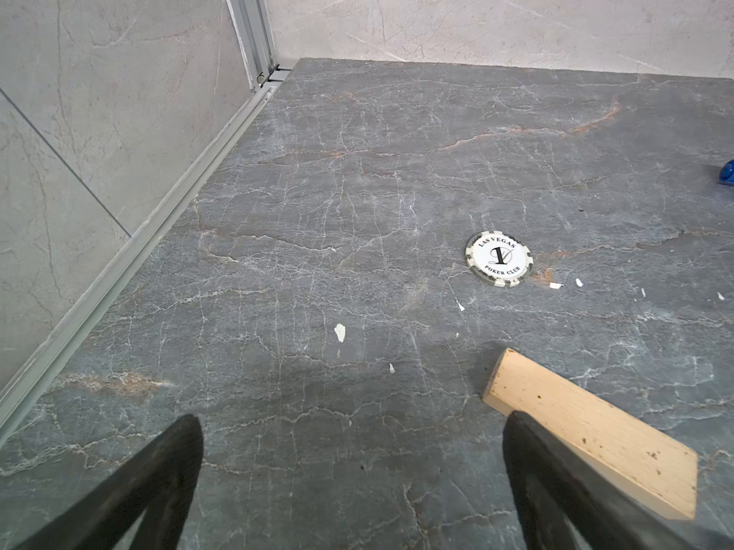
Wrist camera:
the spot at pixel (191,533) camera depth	5 inches
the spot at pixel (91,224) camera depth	10 inches
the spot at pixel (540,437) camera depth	3 inches
